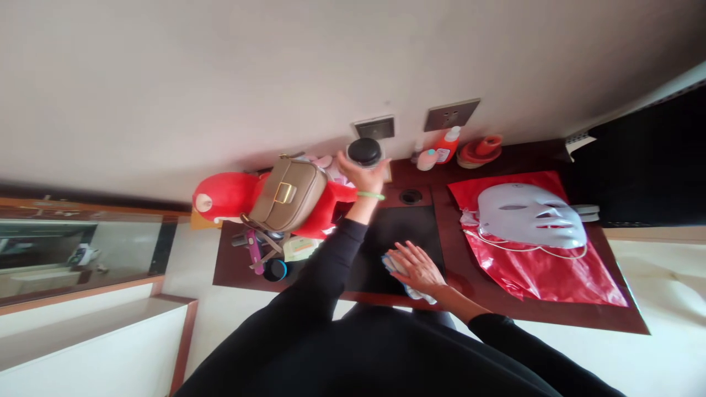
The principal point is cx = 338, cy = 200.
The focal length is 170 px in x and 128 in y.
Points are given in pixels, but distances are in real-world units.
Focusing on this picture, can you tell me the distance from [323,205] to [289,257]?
0.920 feet

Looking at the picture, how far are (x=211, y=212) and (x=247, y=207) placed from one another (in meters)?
0.096

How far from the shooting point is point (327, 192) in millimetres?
465

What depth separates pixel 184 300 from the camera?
151.5cm

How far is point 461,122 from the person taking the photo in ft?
1.332

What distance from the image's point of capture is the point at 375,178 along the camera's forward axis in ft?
1.253

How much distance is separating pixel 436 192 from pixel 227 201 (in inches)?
24.76

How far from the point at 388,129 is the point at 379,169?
14.1cm

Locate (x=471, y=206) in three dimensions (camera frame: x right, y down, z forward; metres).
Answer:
(0.386, 0.023, 0.498)

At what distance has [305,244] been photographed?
1.819 feet

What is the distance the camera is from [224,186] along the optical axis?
490mm

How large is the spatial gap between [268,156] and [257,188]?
137mm

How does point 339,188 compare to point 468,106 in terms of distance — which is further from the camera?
point 339,188

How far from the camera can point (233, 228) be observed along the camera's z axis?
27.51 inches

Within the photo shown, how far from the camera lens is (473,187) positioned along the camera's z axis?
19.89 inches

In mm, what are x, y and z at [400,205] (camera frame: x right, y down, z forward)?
(207, 23, 573)

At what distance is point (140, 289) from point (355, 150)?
8.775 feet

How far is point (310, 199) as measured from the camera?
0.405 m

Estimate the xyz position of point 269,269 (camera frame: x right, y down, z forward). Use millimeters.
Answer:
(-262, 345, 644)
